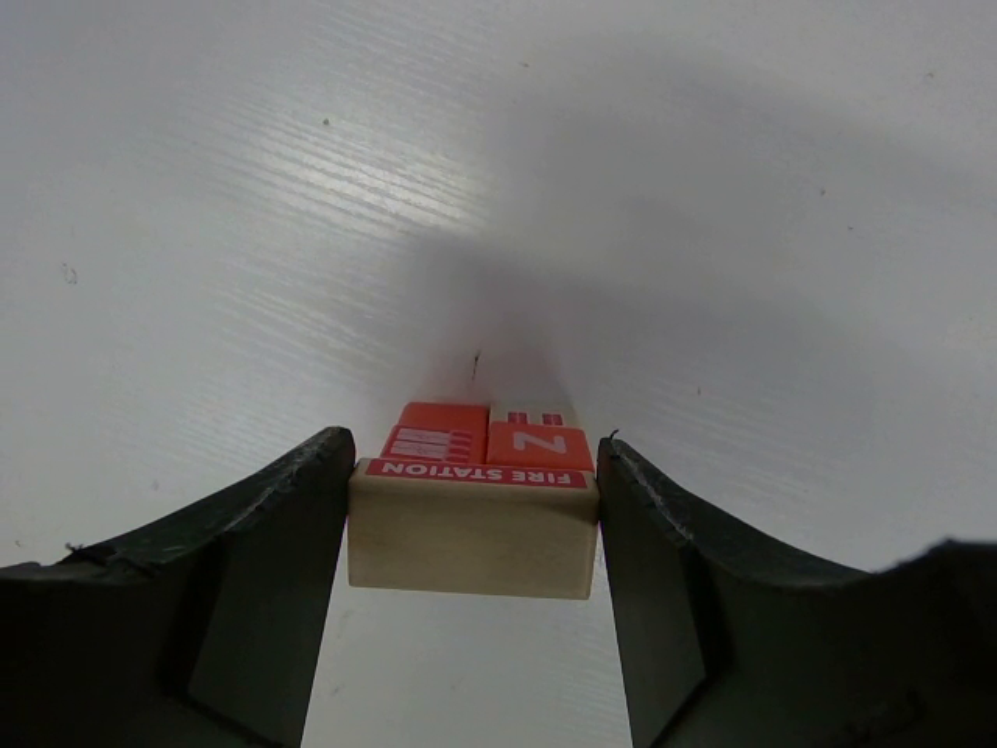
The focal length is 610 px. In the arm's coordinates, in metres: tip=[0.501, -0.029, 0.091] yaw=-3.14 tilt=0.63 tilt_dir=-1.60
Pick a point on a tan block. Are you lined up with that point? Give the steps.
Tan block: pixel (438, 529)
Going straight down, the gripper lands at: (473, 448)
Offset right in the image ≈ -0.008 m
Offset up in the image ≈ -0.015 m
Image right, in the arm's axes = (cos(yaw), sin(yaw)) = (cos(-3.14), sin(-3.14)) = (-1.000, -0.002)
Image up, in the arm's axes = (-sin(yaw), cos(yaw)) = (0.002, -1.000)
Move = offset right × image right + offset up × image up = -0.008 × (-1.000, -0.002) + (-0.015) × (0.002, -1.000) = (0.008, 0.015) m
Target = tip + move = (0.501, -0.029) + (0.008, 0.015) = (0.509, -0.014) m
Distance to move = √(0.008² + 0.015²) = 0.017 m
Lined up (within 0.02 m)? 0.017 < 0.02, so yes
